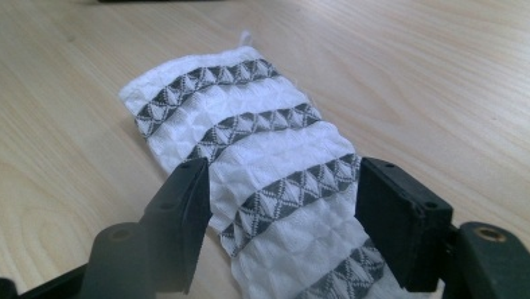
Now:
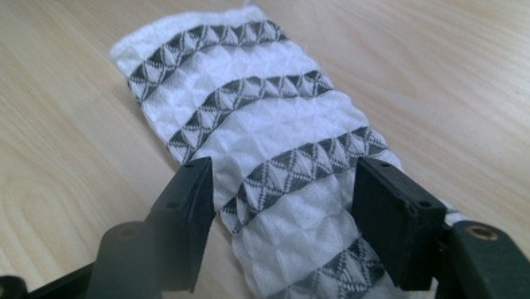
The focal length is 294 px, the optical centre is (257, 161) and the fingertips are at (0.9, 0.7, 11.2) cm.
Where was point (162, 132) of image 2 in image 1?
[165, 165]
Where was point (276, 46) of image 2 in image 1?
[268, 82]
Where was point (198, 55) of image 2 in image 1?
[197, 95]
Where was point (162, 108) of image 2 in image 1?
[165, 143]
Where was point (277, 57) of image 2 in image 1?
[269, 92]
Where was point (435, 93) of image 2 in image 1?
[418, 120]
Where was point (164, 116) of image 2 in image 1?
[168, 150]
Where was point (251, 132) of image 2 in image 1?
[244, 164]
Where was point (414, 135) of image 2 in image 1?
[399, 160]
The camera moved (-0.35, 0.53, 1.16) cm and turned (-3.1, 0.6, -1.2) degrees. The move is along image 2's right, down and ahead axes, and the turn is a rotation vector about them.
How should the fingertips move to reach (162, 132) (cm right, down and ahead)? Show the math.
Match in image 1: (165, 165)
Lens distortion: small
Corrected for the turn = (165, 165) rotated by (3.1, -0.6, 1.2) degrees = (162, 147)
Parallax in y = 147 − 132 = 15 px
Pixels from centre = 147 − 161 = -14 px
Depth = (focal length × move down − pixels from centre × move ahead) / parallax = (294 × 0.53 − (-14) × 1.16) / 15 = (155.82 − (-16.24)) / 15 = 172.06 / 15 = 11.5 cm
Right of the camera = (x − centre x) × depth / focal length = (162 − 257) × 11.5 / 294 = -3.7 cm
Down from the camera = (y − centre y) × depth / focal length = (132 − 161) × 11.5 / 294 = -1.1 cm
From the fingertips = (right, down, depth) − fingertips = (-3.7, -1.1, 11.5) − (0.9, 0.7, 11.2) = (-4.6, -1.8, 0.3) cm
Between the fingers? maybe
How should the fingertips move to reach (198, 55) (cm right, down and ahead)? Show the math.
Match in image 1: (197, 95)
Lens distortion: small
Corrected for the turn = (197, 95) rotated by (3.1, -0.6, 1.2) degrees = (195, 77)
Parallax in y = 77 − 55 = 22 px
Pixels from centre = 77 − 161 = -84 px
Depth = (focal length × move down − pixels from centre × move ahead) / parallax = (294 × 0.53 − (-84) × 1.16) / 22 = (155.82 − (-97.44)) / 22 = 253.26 / 22 = 11.5 cm
Right of the camera = (x − centre x) × depth / focal length = (198 − 257) × 11.5 / 294 = -2.3 cm
Down from the camera = (y − centre y) × depth / focal length = (55 − 161) × 11.5 / 294 = -4.1 cm
From the fingertips = (right, down, depth) − fingertips = (-2.3, -4.1, 11.5) − (0.9, 0.7, 11.2) = (-3.2, -4.8, 0.3) cm
Between the fingers? no
